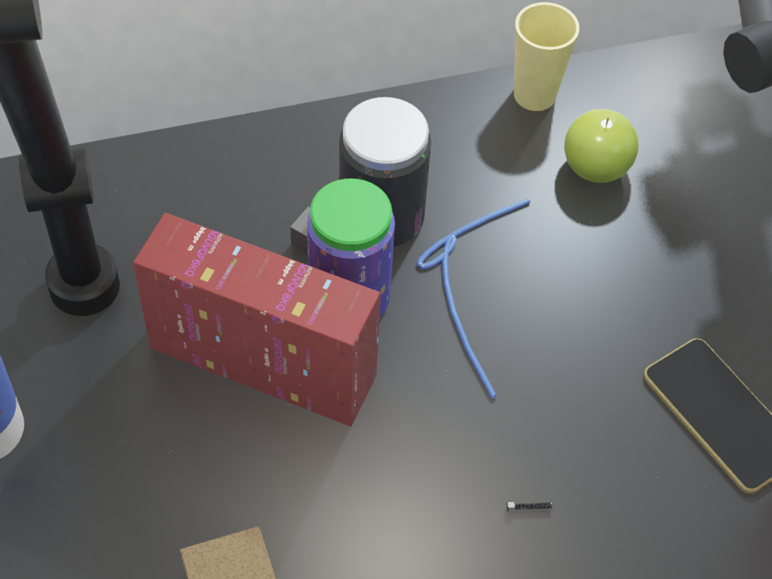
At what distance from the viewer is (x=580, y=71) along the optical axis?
1.621m

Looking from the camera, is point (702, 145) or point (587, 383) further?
point (702, 145)

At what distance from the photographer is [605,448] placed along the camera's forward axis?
1357 mm

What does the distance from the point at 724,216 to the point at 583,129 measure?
0.585ft

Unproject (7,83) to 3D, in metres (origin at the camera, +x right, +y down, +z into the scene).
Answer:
(-0.276, -0.151, 1.045)

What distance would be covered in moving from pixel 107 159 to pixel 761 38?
2.242 ft

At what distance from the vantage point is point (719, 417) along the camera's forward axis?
1.371 m

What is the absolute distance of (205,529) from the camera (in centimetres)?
129.9

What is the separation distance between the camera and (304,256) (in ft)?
4.817

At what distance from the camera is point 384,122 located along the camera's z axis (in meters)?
1.385

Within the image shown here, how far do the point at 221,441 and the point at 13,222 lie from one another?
1.117ft

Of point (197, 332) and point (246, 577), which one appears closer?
point (246, 577)

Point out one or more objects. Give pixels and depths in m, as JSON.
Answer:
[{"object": "bolt", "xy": [527, 506], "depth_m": 1.315}, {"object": "phone", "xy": [717, 412], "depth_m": 1.374}]

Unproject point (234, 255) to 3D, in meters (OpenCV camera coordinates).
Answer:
(-0.136, -0.031, 1.285)

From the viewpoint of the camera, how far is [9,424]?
1.307 metres

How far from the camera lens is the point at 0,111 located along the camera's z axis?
1905mm

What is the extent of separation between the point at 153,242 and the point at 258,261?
0.098 meters
